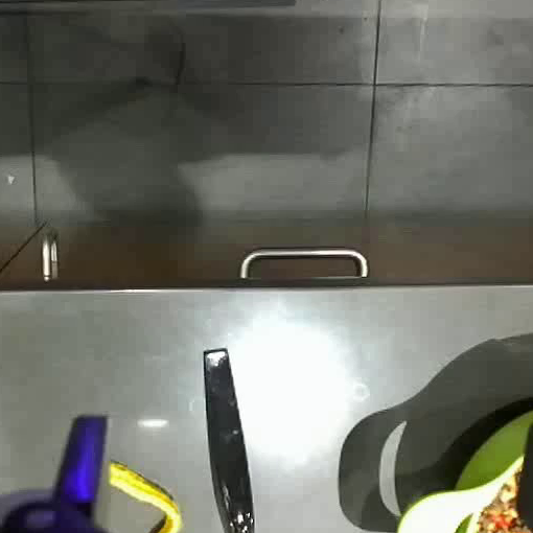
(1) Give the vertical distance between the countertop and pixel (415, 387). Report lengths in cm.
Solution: 0.0
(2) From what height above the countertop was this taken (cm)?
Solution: 48.6
